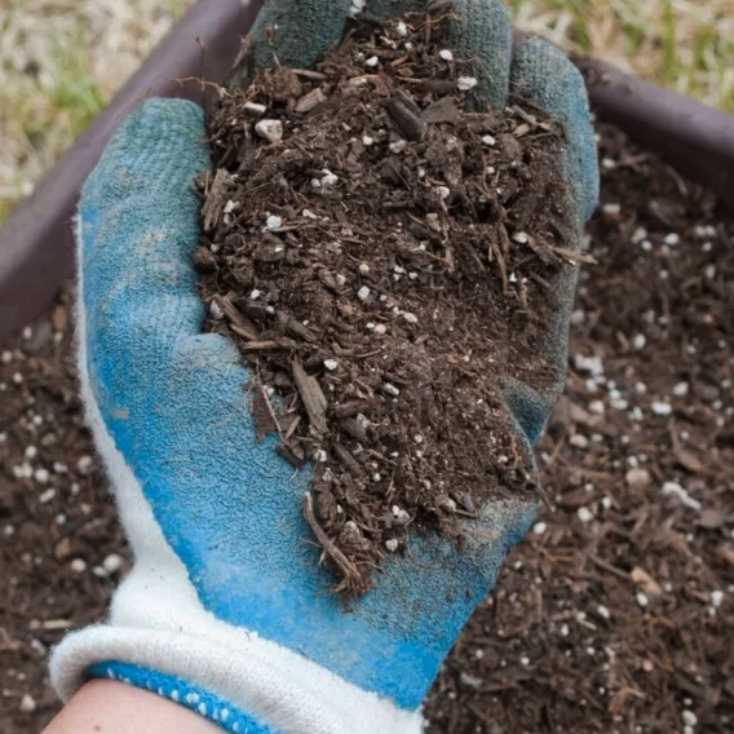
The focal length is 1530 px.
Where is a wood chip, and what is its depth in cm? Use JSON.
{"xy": [331, 547], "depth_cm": 35.8}
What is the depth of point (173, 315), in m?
0.369
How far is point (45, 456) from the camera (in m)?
0.495
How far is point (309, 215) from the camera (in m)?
0.379
